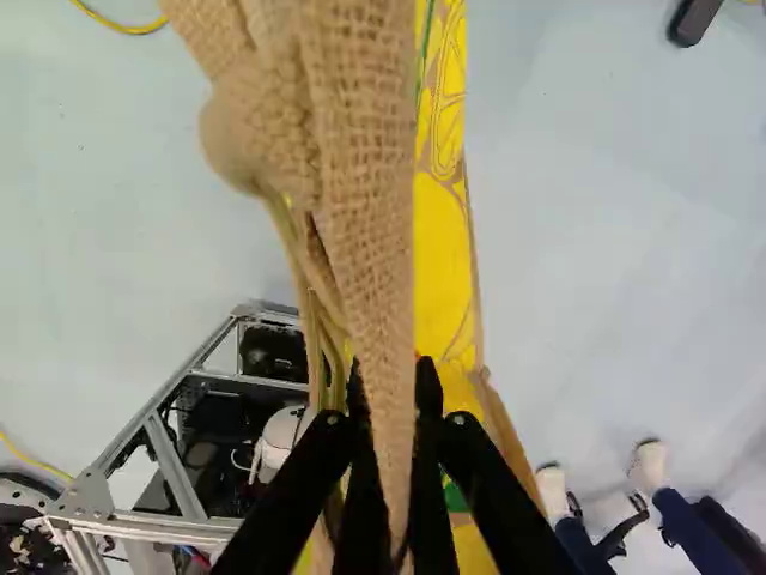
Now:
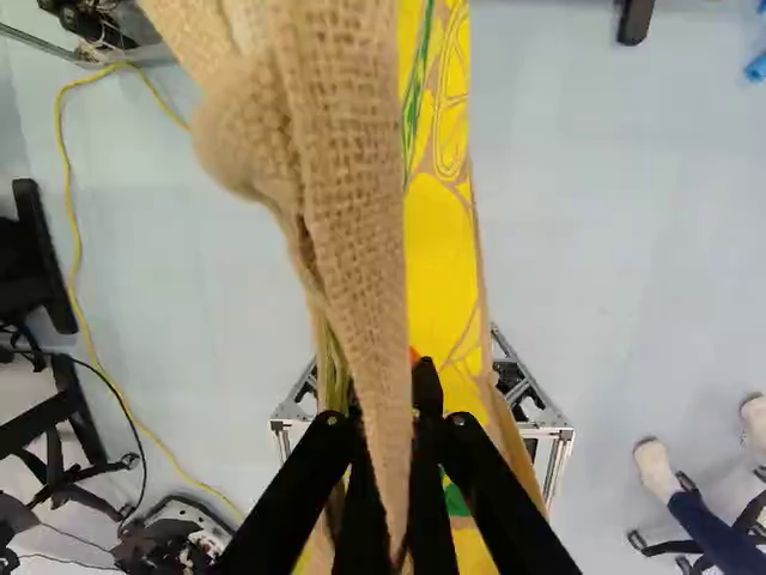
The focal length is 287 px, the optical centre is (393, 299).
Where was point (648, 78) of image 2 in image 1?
[682, 95]
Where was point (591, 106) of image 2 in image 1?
[614, 107]
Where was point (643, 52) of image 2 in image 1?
[689, 58]
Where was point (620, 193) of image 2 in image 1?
[608, 223]
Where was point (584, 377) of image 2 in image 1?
[512, 404]
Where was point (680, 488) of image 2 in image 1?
[568, 511]
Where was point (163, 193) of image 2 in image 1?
out of view
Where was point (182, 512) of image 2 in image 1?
[16, 494]
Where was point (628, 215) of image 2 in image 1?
[607, 250]
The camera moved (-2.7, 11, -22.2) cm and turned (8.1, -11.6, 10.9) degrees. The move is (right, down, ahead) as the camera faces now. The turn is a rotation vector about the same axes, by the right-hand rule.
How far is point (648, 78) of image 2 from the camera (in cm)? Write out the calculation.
Match in image 1: (682, 95)
Lens distortion: too large to triangulate
Estimated depth ≈ 79.4 cm
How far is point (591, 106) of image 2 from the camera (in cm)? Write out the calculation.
Match in image 1: (614, 107)
Lens distortion: small
Without the rotation = (614, 107) rotated by (-8.1, 11.6, -10.9) degrees = (651, 88)
Parallax in x = 651 - 591 = 60 px
Pixels from centre = 651 - 393 = 258 px
Depth = (focal length · move right - pixels from centre · move ahead) / parallax = (287 · (-2.7) - 258 · (-22.2)) / 60 = (-774.9 - (-5727.6)) / 60 = 4952.7 / 60 = 82.5 cm
